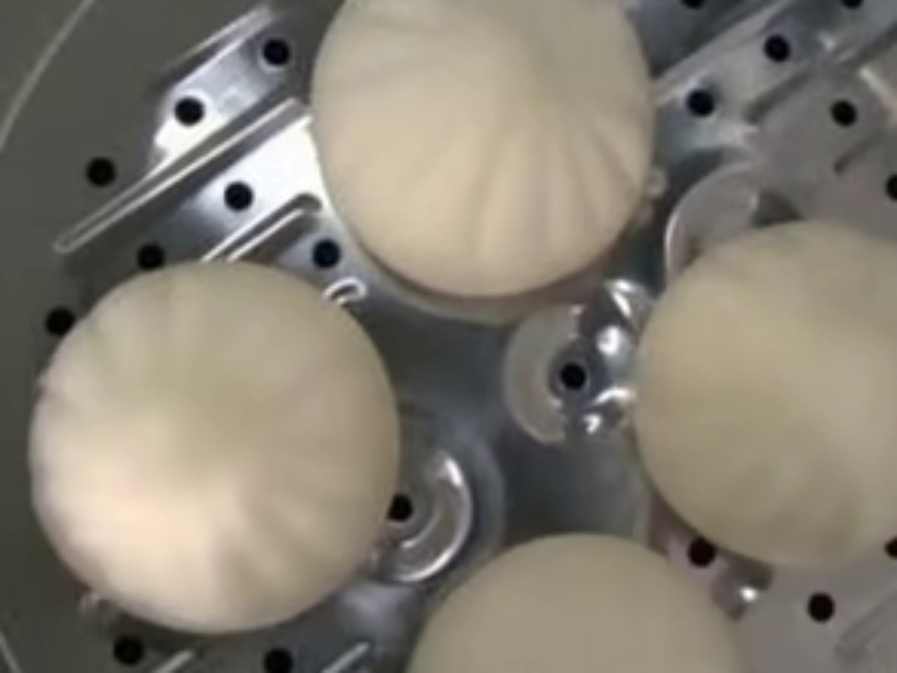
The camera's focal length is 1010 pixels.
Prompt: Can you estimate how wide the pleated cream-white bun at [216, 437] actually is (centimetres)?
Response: 7.2 cm

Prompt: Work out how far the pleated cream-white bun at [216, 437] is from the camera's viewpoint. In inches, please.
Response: 7.6 in

